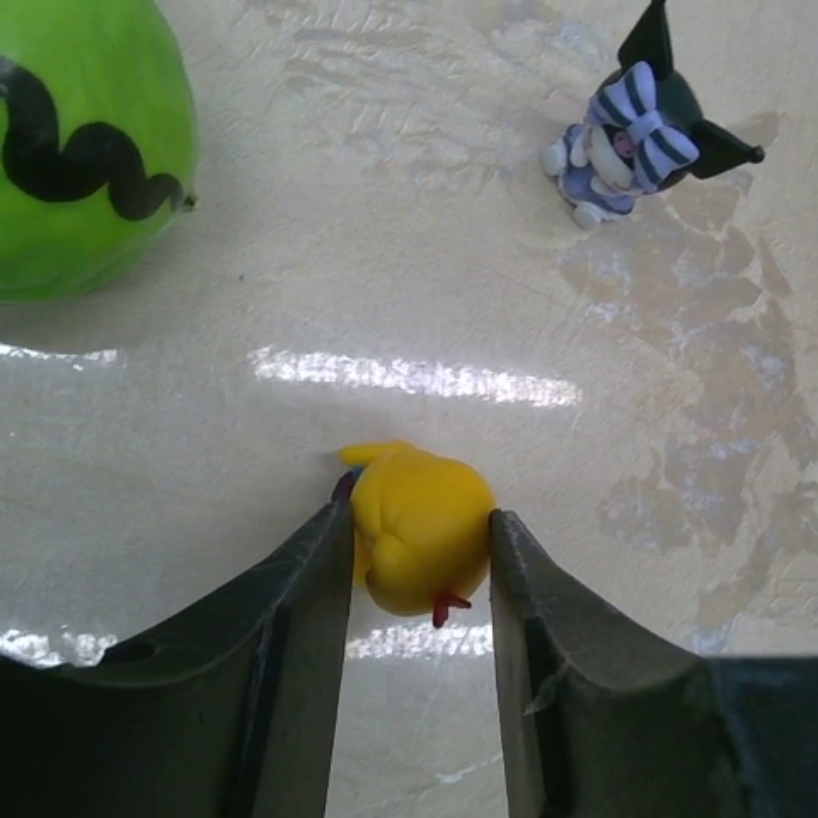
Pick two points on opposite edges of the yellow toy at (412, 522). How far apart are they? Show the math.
True size ≈ 3.7 cm
Edge pixels: (397, 614), (424, 451)
Size in the image = √((424 - 397)² + (614 - 451)²) = 165 px
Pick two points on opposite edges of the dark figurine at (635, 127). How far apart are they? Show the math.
True size ≈ 4.8 cm
Edge pixels: (558, 179), (691, 90)
Size in the image = √((691 - 558)² + (179 - 90)²) = 160 px
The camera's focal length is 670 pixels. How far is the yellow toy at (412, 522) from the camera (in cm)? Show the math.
Distance = focal length × true size / size in the image = 670 × 3.7 / 165 = 15.0 cm
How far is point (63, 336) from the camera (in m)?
0.17
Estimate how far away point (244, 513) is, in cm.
18.4
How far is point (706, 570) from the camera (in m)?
0.23
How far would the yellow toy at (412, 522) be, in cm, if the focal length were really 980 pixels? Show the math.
Distance = focal length × true size / size in the image = 980 × 3.7 / 165 = 22.0 cm
